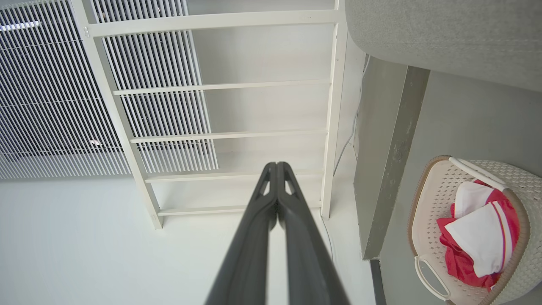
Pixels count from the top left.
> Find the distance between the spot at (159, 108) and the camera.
82.1cm
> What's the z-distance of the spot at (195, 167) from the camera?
96.4cm
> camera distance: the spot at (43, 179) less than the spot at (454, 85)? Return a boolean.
False
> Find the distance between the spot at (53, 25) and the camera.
74.8cm
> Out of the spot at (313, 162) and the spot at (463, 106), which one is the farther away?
The spot at (313, 162)
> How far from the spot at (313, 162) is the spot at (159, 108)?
79.4cm
